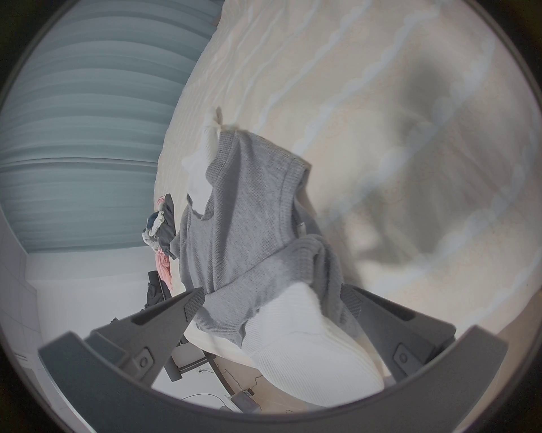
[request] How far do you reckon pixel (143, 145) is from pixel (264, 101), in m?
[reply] 1.53
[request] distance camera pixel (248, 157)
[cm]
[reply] 18
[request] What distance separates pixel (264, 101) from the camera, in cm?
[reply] 17
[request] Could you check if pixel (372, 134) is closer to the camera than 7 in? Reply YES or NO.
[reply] YES
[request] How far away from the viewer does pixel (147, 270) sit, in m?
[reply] 1.81
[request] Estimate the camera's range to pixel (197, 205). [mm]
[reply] 290
